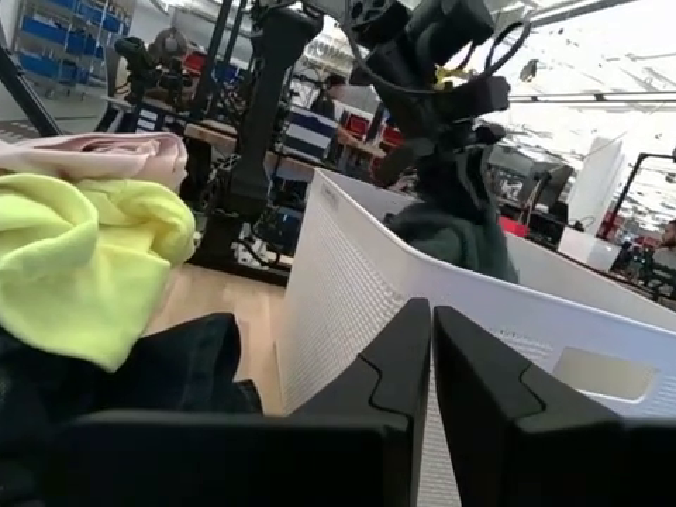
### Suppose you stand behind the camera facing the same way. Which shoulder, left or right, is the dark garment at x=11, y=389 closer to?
left

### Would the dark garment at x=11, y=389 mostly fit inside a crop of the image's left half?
yes

